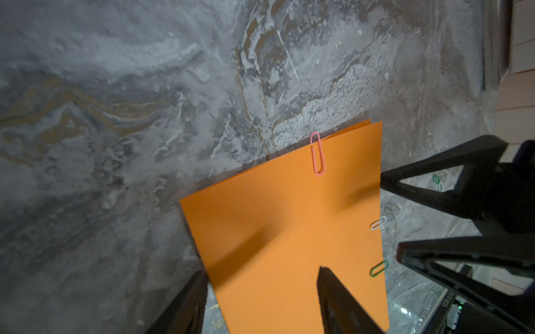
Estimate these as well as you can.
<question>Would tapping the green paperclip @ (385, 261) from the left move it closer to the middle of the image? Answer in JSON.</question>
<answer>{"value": "no"}</answer>
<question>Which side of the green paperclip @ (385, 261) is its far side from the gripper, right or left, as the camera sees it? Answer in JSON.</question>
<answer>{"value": "right"}</answer>
